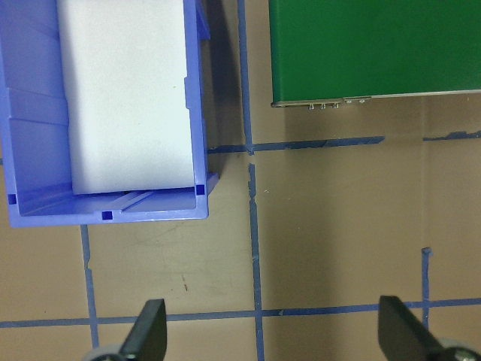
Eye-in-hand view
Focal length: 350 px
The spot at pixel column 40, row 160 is 98 mm above the table.
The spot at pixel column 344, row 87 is 72 mm above the table.
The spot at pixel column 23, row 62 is 107 mm above the table.
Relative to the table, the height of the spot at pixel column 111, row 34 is 34 mm.
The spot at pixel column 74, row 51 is 37 mm above the table.
